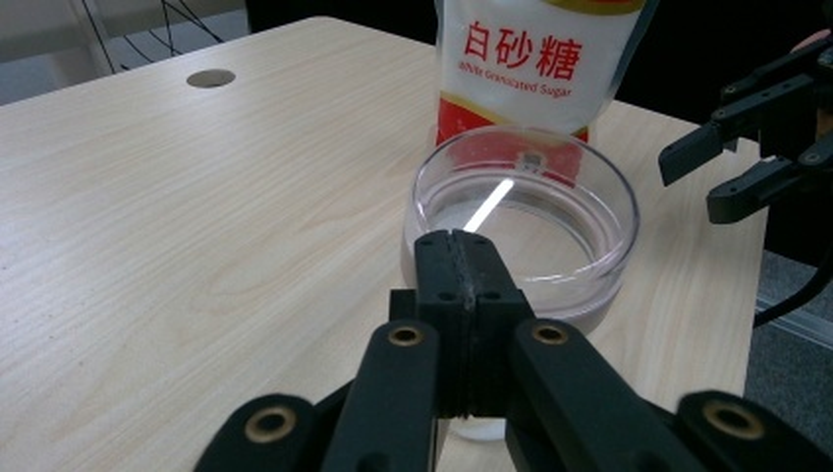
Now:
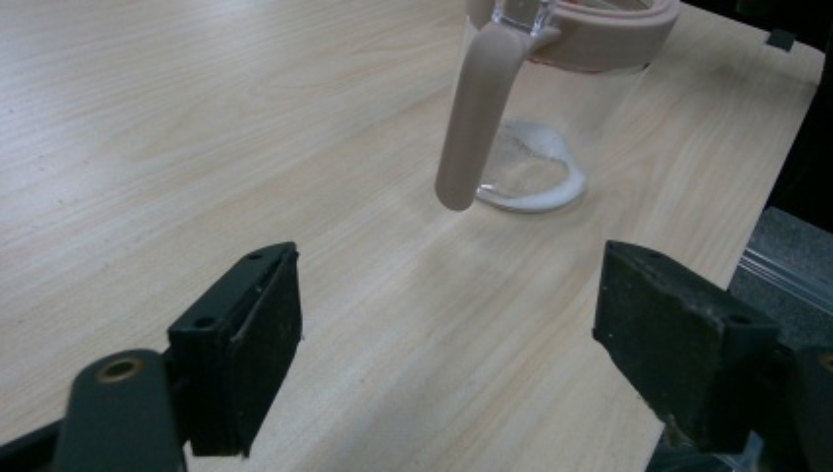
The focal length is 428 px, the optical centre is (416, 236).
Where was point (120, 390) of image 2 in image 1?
on the gripper
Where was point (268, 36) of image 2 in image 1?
[210, 220]
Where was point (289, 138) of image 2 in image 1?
[233, 371]
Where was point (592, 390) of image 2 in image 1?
out of view
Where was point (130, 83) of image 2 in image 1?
[56, 317]
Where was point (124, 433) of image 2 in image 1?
on the gripper
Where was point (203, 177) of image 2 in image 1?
[133, 452]
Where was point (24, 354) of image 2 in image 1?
out of view
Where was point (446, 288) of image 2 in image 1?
out of view
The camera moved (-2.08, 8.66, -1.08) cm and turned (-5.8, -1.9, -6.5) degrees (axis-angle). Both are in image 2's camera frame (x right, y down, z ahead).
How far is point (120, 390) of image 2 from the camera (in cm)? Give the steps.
In image 1: it moves with the camera, so can't triangulate
Depth by eye ≈ 5.8 cm
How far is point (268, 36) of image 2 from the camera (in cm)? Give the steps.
In image 1: (210, 220)
Lens distortion: small
Corrected for the turn = (210, 220) rotated by (5.8, 1.9, 6.5) degrees = (230, 155)
Disparity in y = 155 - 36 = 119 px
Pixels from centre = 155 - 236 = -81 px
Depth = (focal length * move down - pixels from centre * move ahead) / disparity = (428 * 8.66 - (-81) * (-1.08)) / 119 = (3706.48 - 87.48) / 119 = 3619 / 119 = 30.4 cm
